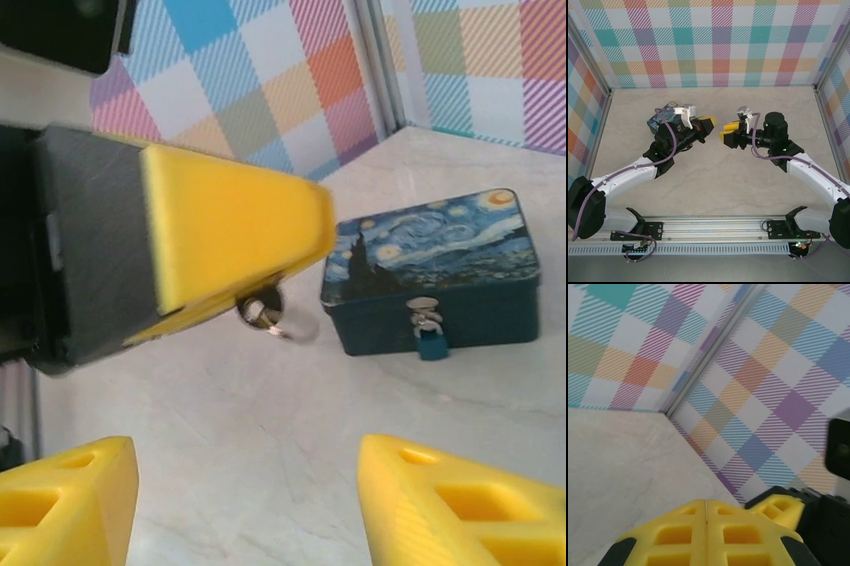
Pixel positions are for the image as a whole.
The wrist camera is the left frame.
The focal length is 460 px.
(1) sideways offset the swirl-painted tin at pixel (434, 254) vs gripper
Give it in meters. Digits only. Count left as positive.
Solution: -0.168
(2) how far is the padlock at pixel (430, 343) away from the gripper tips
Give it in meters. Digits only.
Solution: 0.348
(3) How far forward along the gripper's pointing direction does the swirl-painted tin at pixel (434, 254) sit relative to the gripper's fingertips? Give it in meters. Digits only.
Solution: 0.306
